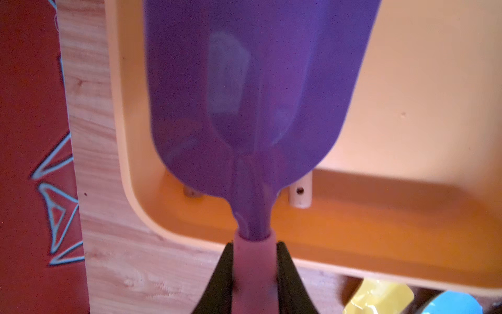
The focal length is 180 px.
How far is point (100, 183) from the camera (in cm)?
22.2
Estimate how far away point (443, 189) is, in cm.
19.1
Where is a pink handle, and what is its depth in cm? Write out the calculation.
Pixel: (255, 298)
Edge pixels: (232, 272), (276, 272)
Apparent size = 276 - 232 = 44 px
True size ≈ 1.8 cm
Distance from the camera = focal length · true size / apparent size = 180 · 1.8 / 44 = 7.4 cm
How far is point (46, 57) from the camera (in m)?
0.209
